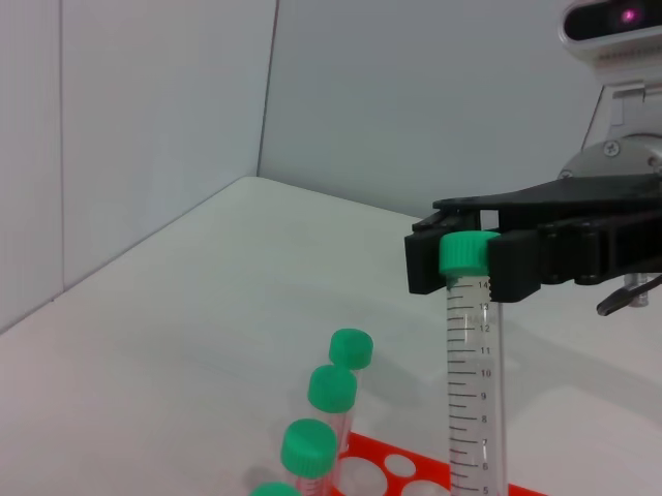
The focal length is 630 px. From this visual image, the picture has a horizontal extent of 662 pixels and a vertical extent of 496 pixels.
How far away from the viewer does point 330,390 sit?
0.271m

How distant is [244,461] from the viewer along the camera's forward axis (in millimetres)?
385

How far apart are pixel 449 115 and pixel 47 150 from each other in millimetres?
472

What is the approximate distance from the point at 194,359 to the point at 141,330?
0.053 meters

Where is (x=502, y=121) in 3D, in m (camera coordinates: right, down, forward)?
(0.209, -0.152, 0.743)

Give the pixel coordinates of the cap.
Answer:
(468, 254)

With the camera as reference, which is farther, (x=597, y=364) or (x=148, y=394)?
(x=597, y=364)

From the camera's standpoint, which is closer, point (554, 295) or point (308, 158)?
point (554, 295)

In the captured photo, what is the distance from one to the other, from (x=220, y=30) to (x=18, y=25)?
0.276 meters

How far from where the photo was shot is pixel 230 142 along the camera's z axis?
0.742m

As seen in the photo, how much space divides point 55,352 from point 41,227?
93 mm

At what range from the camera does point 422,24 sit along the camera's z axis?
725mm

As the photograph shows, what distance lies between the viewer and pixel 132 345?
0.466 m

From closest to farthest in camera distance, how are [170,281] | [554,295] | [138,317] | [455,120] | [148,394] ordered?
[148,394] < [138,317] < [170,281] < [554,295] < [455,120]

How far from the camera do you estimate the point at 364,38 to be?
2.454 feet

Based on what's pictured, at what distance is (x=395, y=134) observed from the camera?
782mm

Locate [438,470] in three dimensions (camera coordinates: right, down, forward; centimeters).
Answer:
(5.9, 11.5, 33.1)

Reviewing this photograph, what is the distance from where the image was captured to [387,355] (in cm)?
51.3

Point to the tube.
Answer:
(474, 382)
